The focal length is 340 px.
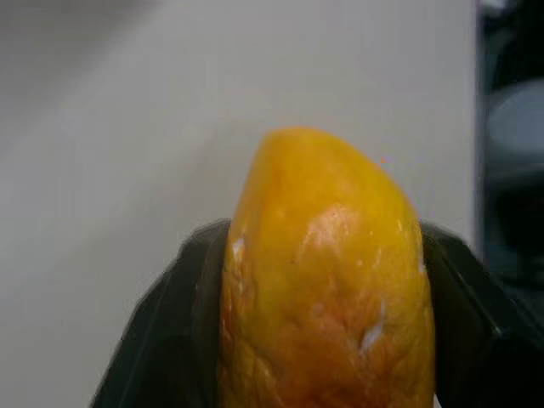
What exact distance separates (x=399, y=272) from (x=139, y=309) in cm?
4.9

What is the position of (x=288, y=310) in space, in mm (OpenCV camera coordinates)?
(3, 18, 57)

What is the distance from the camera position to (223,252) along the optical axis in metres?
0.071

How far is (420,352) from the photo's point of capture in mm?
61

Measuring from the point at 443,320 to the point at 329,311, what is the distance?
2.5 cm

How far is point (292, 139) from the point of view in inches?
2.96

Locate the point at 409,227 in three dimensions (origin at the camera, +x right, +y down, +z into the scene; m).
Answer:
(0.028, 0.005, 0.069)

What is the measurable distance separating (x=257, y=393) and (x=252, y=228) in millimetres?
29

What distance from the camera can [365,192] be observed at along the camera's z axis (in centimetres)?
6.7

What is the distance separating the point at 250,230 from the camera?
0.065 m

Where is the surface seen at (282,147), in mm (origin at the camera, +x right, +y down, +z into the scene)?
(2, -13, 73)

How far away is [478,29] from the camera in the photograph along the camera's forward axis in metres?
0.132

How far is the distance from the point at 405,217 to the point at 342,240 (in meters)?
0.018

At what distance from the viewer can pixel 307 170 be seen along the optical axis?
0.222 feet

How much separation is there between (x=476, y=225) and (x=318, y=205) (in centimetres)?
8.9

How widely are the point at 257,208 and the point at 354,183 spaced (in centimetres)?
2.0

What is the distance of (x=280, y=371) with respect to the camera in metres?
0.056

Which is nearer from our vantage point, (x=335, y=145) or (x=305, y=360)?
(x=305, y=360)

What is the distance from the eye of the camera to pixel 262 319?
5.9 cm
